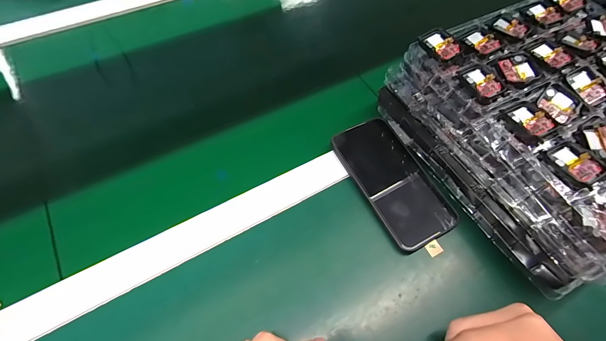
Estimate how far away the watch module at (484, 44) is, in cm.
35.4
